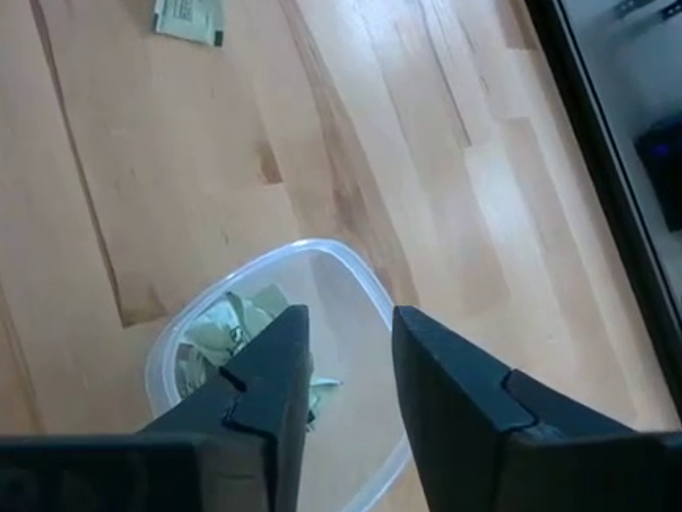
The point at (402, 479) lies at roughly 9.4 inches from the camera.
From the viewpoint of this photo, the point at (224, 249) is 8.4 inches away.
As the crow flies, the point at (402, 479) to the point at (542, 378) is 4.8 inches.
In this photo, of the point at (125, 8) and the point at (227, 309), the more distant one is the point at (125, 8).
